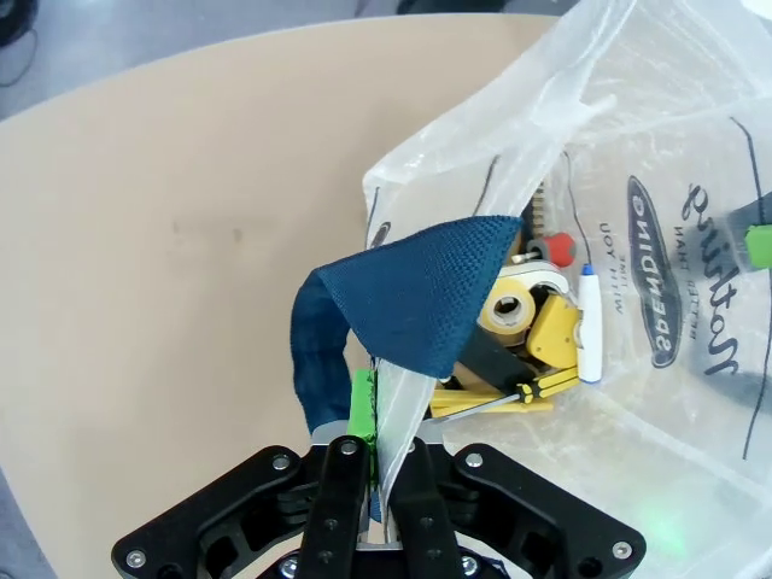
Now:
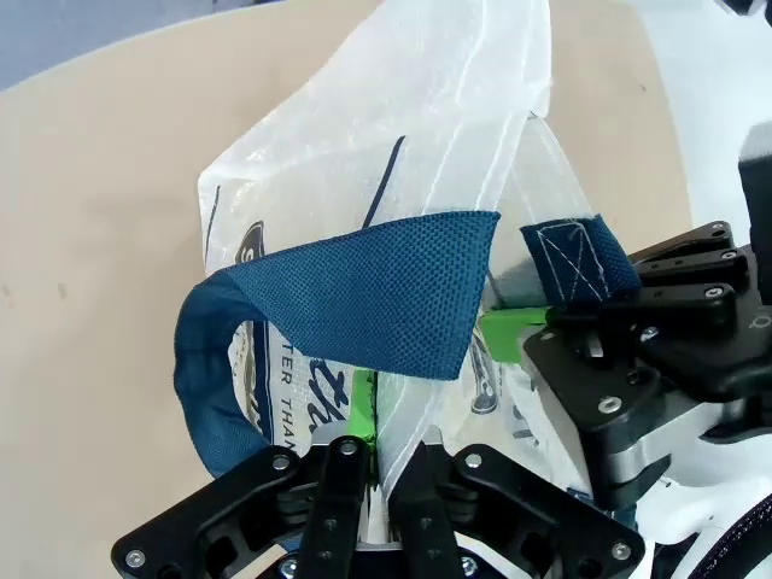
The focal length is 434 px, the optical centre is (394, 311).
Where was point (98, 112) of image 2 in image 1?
[304, 75]
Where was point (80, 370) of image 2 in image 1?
[252, 303]
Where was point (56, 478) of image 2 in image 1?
[195, 405]
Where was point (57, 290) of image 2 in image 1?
[243, 224]
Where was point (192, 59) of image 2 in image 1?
[394, 44]
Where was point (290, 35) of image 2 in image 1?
[480, 38]
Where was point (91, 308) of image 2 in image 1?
[276, 246]
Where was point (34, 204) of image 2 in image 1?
[231, 144]
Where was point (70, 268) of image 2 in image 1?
[261, 207]
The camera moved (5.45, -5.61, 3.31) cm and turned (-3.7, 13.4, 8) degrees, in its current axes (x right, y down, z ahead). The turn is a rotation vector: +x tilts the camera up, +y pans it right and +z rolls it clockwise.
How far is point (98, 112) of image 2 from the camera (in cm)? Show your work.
Match in image 1: (304, 75)
Lens distortion: too large to triangulate
Depth ≈ 28.1 cm
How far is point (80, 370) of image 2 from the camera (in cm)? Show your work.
Match in image 1: (252, 303)
Lens distortion: too large to triangulate
Depth ≈ 29.7 cm
